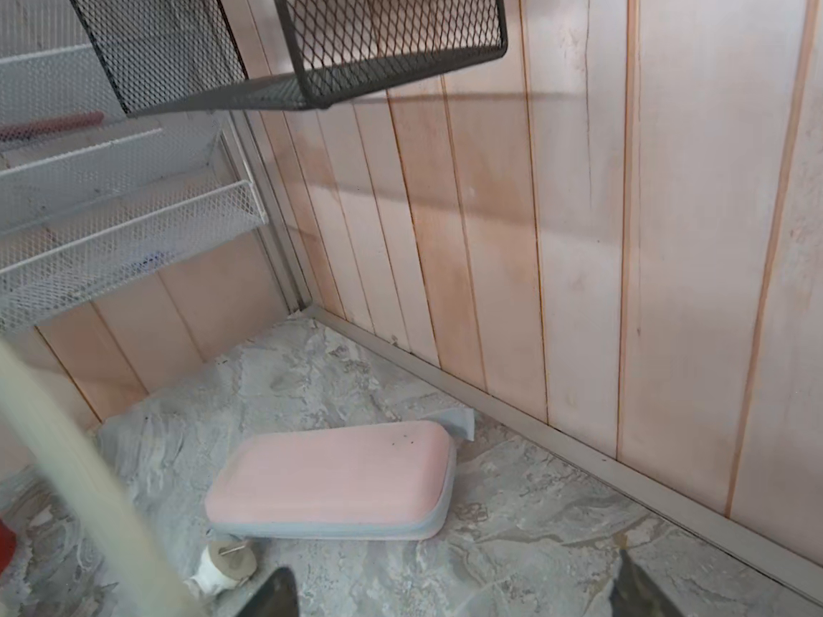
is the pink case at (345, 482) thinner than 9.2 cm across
yes
